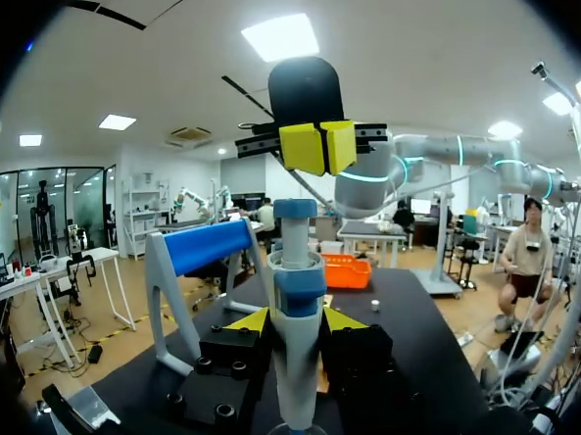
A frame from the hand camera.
Q: please estimate depth for the blue holder at <203, 245>
(Unit: m) Just the number.
A: 0.35
Q: Check which of the surface at <226, 173> and the surface at <163, 376> is farther from the camera.
A: surface at <226, 173>
Q: Distance from camera to the surface at <188, 135> minus distance to the surface at <259, 88>: what is it? (Unit: m) Just the number.
A: 1.43
Q: Estimate depth: the surface at <440, 109>. (Unit: m) Just the number.
A: 2.40
Q: Work out whether the surface at <245, 234> or the surface at <175, 122> is the more distant one.
A: surface at <175, 122>
Q: The surface at <440, 109> and the surface at <245, 234>: distance? (Unit: m) Just the number.
A: 3.68
Q: How much is the distance from the blue holder at <203, 245> to the surface at <175, 122>? (Unit: m) Just the number.
A: 3.84
